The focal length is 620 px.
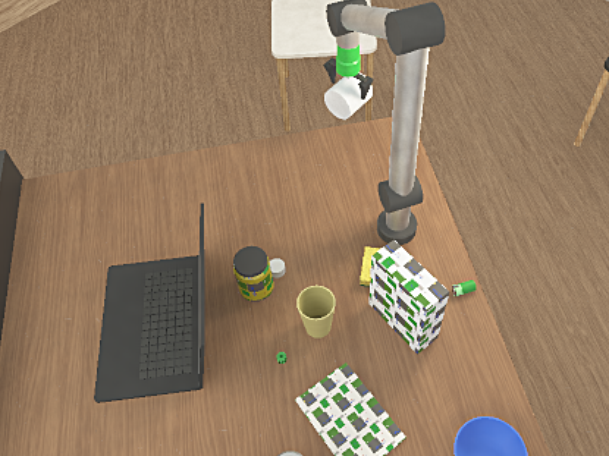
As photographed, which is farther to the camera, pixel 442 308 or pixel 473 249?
pixel 473 249

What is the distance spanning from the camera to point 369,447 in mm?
1236

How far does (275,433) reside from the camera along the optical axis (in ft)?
4.179

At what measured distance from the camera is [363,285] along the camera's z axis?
57.10 inches

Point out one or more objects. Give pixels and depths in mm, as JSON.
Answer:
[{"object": "jar", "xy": [253, 273], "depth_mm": 1350}]

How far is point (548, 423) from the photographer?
2.056 m

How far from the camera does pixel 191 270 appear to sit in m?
1.492

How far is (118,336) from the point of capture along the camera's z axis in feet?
4.611

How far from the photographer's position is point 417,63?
1084 millimetres

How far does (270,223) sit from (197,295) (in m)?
0.263

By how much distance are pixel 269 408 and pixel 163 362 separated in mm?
252

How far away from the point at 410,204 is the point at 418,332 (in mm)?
296

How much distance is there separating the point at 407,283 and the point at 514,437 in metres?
0.358

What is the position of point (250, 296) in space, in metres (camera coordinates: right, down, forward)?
(-0.123, 0.157, 1.426)

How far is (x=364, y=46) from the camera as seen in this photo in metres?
2.509

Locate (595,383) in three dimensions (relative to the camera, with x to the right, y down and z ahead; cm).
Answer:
(99.3, 52.9, 212.1)
